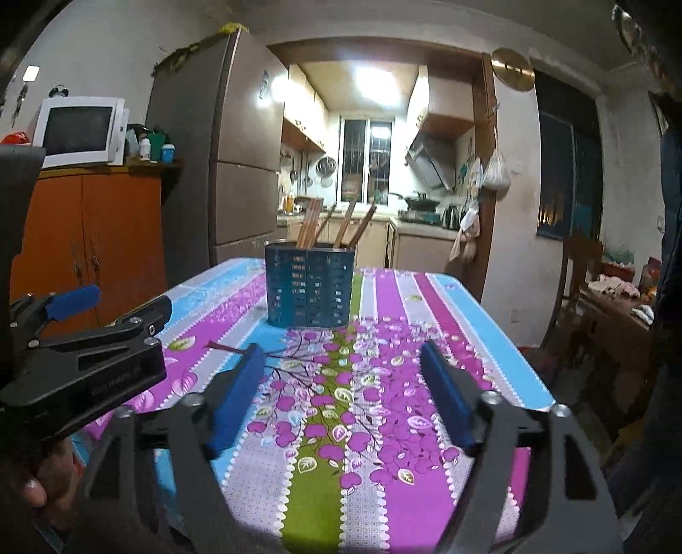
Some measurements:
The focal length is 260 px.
Query: Depth of the point at (x=518, y=263) minus depth of the point at (x=325, y=466)?
[A] 1248mm
[B] 800mm
[C] 329mm
[D] 513mm
Result: A
Query: What's the range from the camera to the point at (x=379, y=142)?
[A] 5325mm
[B] 3454mm
[C] 2240mm
Result: B
Query: I'd like the distance from the camera to the point at (x=451, y=166).
[A] 6715mm
[B] 1208mm
[C] 2140mm
[D] 3791mm
Result: C
Query: Range to the point at (x=451, y=329)?
[A] 471mm
[B] 123mm
[C] 240mm
[D] 63mm
Result: A
Query: hey which is further back, the point at (x=265, y=431) or the point at (x=445, y=302)
[A] the point at (x=265, y=431)
[B] the point at (x=445, y=302)
Result: B
